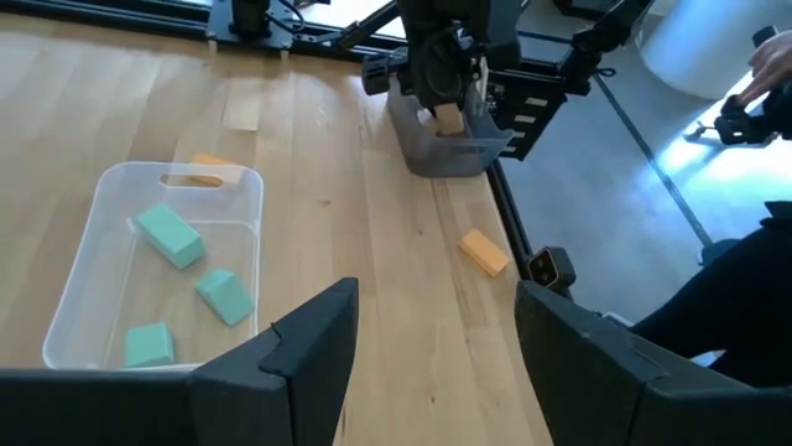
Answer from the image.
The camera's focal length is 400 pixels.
(1) Sideways adjustment for the dark grey tub located at <448, 148>?
Solution: 53 millimeters to the right.
(2) would 200 millimeters of forward travel leave the gripper short of the dark grey tub located at <448, 148>
(yes/no)
Solution: Yes.
